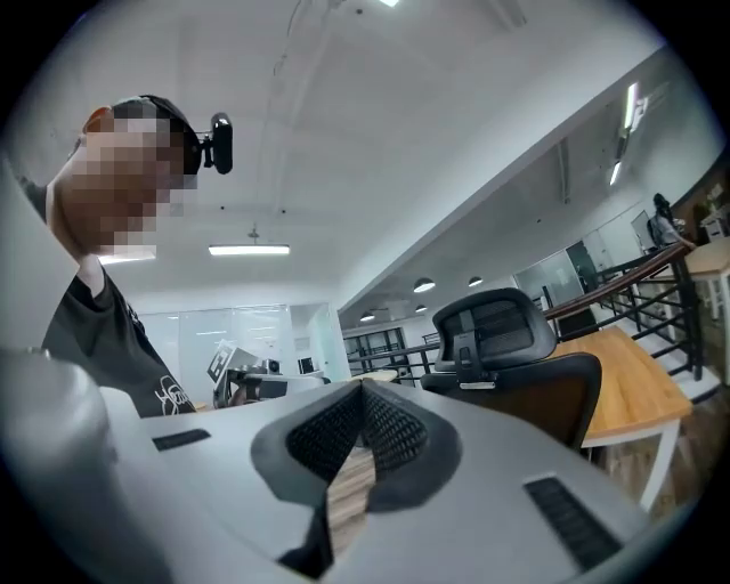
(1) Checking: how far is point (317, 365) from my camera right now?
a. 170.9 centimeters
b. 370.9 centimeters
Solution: b. 370.9 centimeters
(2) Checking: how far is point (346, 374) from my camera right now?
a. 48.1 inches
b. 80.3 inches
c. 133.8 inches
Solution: c. 133.8 inches
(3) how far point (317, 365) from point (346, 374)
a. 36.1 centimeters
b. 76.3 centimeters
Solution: b. 76.3 centimeters
